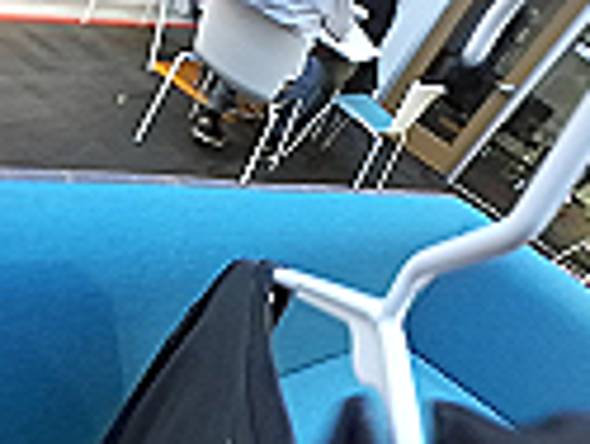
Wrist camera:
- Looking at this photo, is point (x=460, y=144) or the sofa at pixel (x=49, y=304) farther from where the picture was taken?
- point (x=460, y=144)
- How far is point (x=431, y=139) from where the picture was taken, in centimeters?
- roughly 368.5 cm
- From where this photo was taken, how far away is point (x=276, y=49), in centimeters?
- roughly 159.3 cm
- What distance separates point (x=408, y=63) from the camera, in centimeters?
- roughly 355.7 cm
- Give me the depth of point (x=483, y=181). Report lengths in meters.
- roughly 3.834 m
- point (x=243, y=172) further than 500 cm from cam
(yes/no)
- no
